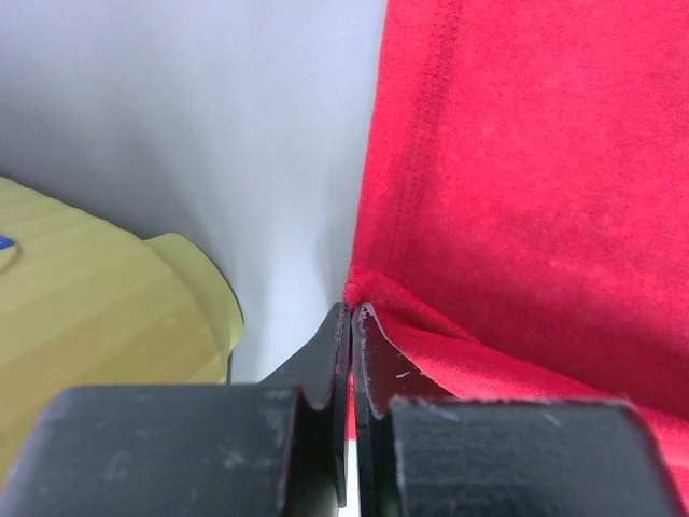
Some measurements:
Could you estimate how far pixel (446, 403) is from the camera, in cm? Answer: 3.3 centimetres
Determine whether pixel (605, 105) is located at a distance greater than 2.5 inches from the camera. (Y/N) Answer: Y
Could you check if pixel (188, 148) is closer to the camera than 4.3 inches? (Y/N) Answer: N
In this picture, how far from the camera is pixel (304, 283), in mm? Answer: 206 millimetres
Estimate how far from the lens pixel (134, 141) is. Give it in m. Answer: 0.205 metres
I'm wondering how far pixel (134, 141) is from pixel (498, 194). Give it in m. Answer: 0.172 metres
